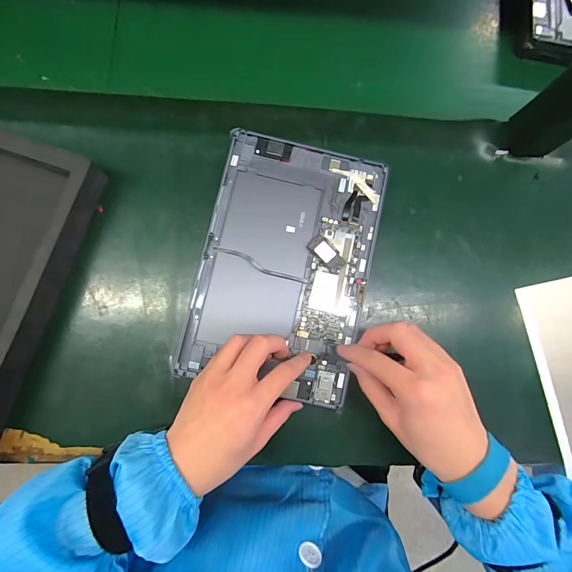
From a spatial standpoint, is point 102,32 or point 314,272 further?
point 102,32

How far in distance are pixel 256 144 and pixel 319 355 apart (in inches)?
8.91

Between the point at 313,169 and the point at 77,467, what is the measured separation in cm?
33.5

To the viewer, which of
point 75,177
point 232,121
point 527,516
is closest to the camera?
point 527,516

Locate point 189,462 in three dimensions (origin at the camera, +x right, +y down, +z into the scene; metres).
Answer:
(-0.071, 0.131, 0.245)

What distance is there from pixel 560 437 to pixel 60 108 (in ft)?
2.111

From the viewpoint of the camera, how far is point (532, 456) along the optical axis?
35.8 centimetres

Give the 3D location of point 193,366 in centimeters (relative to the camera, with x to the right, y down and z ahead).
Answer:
(-8.9, 7.7, 31.7)

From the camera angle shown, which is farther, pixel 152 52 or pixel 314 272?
pixel 152 52

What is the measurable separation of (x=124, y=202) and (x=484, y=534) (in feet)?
1.419

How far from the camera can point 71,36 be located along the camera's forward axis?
0.382 m

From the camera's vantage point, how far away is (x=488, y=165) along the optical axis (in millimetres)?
385

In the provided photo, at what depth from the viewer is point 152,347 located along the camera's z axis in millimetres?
343

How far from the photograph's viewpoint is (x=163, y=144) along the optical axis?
1.179ft

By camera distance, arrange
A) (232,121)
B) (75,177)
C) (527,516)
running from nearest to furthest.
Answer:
(527,516) < (75,177) < (232,121)

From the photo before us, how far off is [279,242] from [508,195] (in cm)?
27.3

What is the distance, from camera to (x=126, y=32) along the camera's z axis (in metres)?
0.391

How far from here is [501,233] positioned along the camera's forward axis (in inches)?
14.74

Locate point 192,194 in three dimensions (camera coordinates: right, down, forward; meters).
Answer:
(-0.103, -0.100, 0.362)

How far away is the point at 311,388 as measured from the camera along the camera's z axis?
1.050ft

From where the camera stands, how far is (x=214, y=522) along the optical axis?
278 millimetres

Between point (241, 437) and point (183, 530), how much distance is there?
77 millimetres

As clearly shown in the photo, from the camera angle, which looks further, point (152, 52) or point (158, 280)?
point (152, 52)
